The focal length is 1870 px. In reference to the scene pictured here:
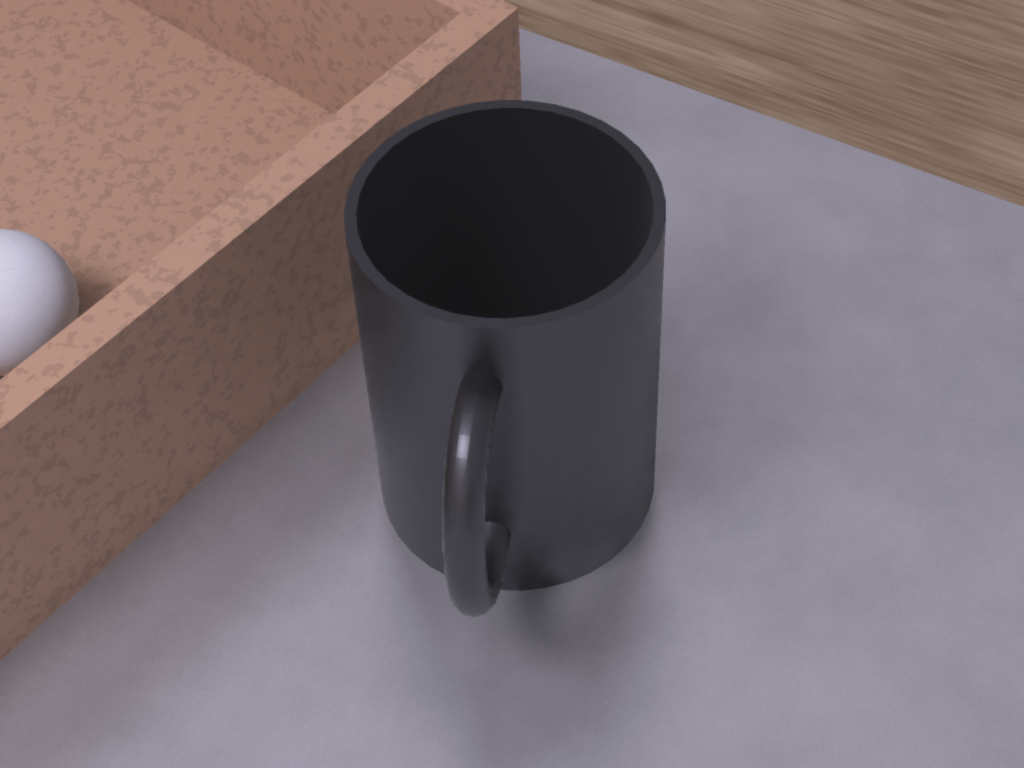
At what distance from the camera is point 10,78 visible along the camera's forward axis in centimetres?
64.3

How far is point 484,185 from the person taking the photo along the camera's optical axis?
0.491 meters

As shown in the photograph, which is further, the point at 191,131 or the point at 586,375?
the point at 191,131

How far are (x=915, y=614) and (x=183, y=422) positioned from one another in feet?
0.668

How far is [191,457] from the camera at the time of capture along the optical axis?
1.713 ft

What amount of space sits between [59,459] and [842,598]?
0.683ft

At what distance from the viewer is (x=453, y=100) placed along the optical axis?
54.2cm

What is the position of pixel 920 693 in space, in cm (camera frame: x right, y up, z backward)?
(10.5, -8.0, -48.1)

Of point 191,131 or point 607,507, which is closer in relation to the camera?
point 607,507

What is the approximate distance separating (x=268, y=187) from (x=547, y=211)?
7.5 centimetres

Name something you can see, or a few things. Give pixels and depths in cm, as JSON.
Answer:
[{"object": "mug", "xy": [540, 380], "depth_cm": 43.9}]

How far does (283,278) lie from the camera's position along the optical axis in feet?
1.693

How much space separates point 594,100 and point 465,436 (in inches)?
9.33

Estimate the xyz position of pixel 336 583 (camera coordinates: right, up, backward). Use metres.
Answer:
(-0.048, -0.054, -0.508)

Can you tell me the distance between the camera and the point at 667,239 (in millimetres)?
588

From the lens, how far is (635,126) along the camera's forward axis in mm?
622

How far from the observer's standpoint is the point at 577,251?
1.653 feet

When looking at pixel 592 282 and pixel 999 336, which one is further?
pixel 999 336
